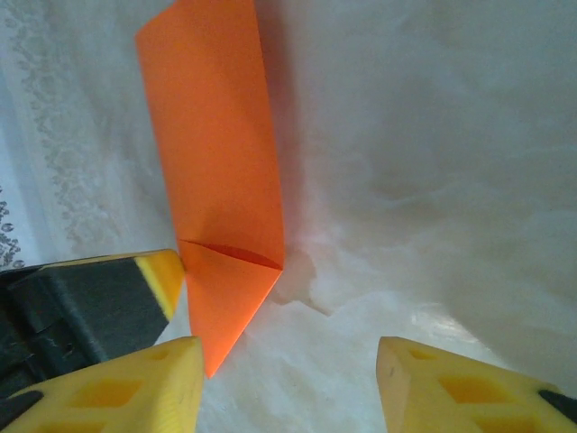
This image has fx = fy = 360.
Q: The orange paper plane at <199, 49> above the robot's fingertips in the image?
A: yes
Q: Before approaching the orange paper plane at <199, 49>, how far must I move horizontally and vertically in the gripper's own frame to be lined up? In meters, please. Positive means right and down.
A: (-0.036, -0.073)
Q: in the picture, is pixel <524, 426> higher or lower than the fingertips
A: lower
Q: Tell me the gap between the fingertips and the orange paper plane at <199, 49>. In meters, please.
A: 0.122
